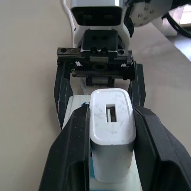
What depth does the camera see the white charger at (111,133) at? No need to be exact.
The camera is 84mm from the white charger at (111,133).
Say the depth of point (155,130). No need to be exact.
Its depth is about 73mm.
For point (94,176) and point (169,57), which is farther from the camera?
The more distant is point (169,57).
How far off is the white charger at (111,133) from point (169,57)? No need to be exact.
Best guess: 242mm.
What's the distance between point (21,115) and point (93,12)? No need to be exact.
~138mm
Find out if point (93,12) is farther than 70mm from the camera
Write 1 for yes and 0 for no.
1
